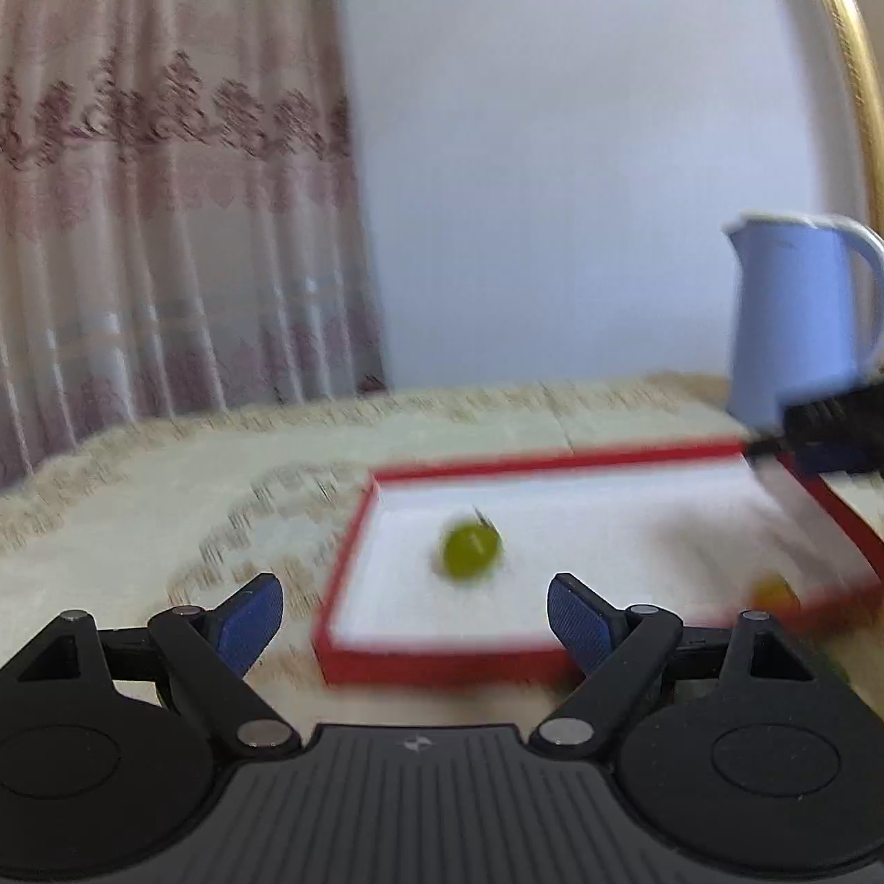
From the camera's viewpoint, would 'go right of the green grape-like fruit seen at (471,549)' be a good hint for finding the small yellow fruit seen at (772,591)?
yes
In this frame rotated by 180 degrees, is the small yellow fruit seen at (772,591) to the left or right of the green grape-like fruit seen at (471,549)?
left
